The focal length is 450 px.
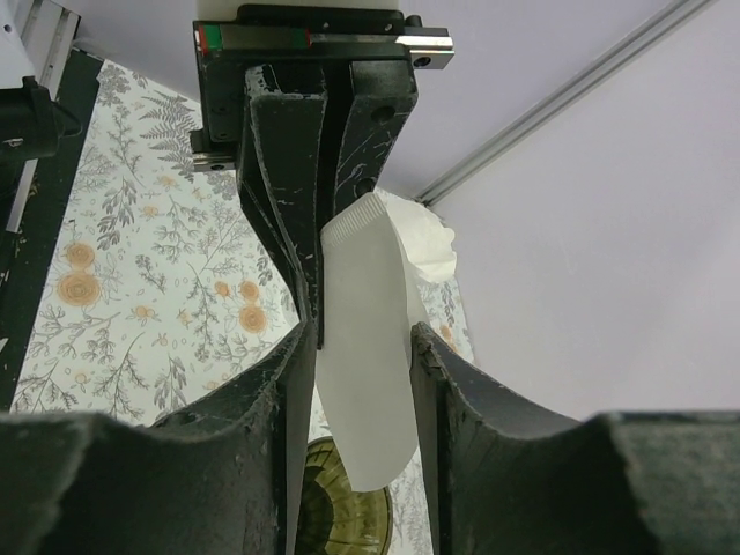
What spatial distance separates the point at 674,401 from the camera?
2.037 ft

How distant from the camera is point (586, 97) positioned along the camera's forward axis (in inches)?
32.27

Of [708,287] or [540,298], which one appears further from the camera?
[540,298]

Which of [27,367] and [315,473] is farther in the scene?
[27,367]

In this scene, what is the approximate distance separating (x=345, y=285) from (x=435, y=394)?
9.1cm

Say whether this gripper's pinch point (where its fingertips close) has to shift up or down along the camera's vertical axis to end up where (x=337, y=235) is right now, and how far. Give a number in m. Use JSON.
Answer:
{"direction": "up", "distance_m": 0.034}

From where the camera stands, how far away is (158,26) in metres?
0.651

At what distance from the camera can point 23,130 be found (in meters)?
0.374

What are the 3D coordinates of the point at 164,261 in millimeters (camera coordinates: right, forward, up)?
(-249, 552, 21)

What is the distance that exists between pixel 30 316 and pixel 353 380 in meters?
0.410

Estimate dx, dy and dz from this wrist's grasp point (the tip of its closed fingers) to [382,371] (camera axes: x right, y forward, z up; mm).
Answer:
(7, 22, -18)

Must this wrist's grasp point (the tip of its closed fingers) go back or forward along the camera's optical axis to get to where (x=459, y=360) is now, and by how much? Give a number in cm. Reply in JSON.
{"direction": "back", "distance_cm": 4.2}

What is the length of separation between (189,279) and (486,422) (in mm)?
550

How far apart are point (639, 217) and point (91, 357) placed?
0.772 metres

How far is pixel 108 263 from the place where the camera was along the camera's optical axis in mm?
507

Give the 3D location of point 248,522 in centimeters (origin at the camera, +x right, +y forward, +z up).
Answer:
(-1.8, 6.6, -3.6)

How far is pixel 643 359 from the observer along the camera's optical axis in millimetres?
662

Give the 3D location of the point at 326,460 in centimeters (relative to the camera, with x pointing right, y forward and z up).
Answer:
(-3.4, 36.9, -14.8)

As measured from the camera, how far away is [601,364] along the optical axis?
2.314 feet

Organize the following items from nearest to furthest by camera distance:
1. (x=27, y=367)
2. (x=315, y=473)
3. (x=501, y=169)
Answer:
(x=315, y=473), (x=27, y=367), (x=501, y=169)

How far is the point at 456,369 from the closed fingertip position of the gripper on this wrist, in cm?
5.3

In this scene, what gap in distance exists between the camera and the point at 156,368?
49.3 cm

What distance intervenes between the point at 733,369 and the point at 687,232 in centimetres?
19.8

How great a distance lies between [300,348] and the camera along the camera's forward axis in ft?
0.390

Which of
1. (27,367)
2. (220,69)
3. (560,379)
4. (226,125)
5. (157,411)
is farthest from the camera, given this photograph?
(560,379)

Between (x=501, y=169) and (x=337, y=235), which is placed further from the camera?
(x=501, y=169)

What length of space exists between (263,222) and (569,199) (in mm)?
737
